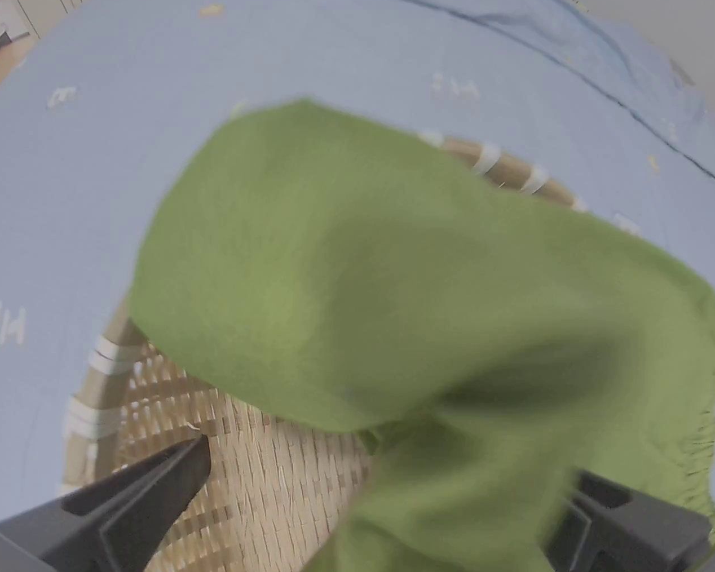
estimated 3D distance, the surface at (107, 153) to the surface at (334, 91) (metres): 0.194
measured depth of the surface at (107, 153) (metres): 0.175
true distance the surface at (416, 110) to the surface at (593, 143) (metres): 0.227
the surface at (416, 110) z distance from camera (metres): 0.225
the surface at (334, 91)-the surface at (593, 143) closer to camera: surface at (334, 91)
